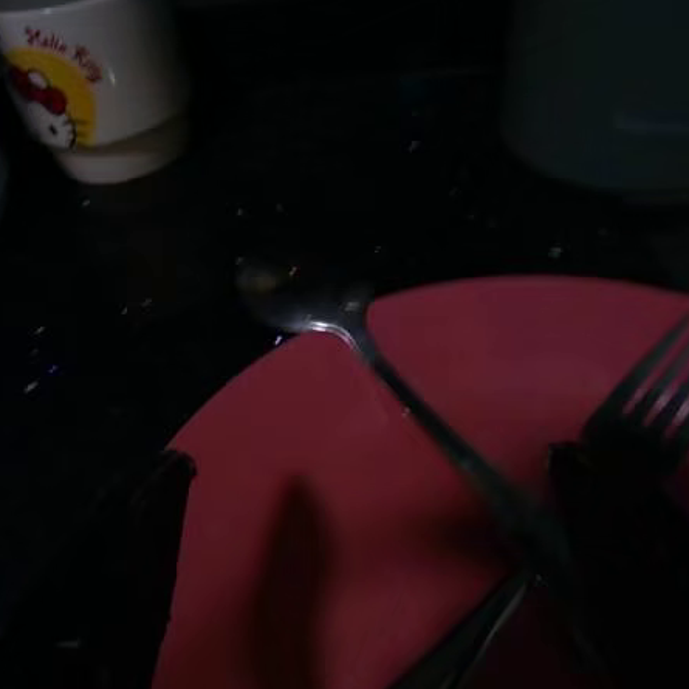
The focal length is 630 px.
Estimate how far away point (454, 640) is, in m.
0.133
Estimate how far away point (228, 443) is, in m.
0.165
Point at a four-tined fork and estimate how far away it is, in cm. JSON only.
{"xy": [624, 434], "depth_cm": 16.5}
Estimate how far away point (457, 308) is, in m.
0.188
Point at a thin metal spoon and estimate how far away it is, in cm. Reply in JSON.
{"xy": [342, 332], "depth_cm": 19.2}
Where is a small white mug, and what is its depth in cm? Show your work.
Location: (85, 71)
Endpoints: (6, 82), (186, 82)
Apparent span = 186 − 6 = 180 px
Real span ≈ 7.5 cm
Depth = focal length × real span ÷ apparent span = 630 × 7.5 ÷ 180 = 26.2 cm
